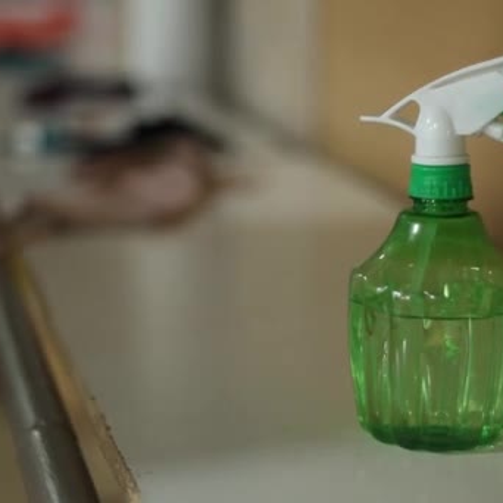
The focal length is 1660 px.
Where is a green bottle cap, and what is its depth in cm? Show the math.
Position in the image: (440, 181)
Edge pixels: (411, 180), (471, 183)
Span in pixels = sqrt((471 - 411)^2 + (183 - 180)^2) = 60 px
True span: about 3.1 cm
Distance = focal length * true span / span in pixels = 1660 * 3.1 / 60 = 85.8 cm
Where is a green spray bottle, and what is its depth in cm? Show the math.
Position in the image: (449, 271)
Edge pixels: (416, 447), (487, 62)
Span in pixels = sqrt((487 - 416)^2 + (447 - 62)^2) = 391 px
True span: about 20.5 cm
Distance = focal length * true span / span in pixels = 1660 * 20.5 / 391 = 87.0 cm
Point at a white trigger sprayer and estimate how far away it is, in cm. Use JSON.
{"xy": [484, 115], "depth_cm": 84.7}
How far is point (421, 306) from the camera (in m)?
0.862
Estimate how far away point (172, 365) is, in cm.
105.8
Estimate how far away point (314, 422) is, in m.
0.939
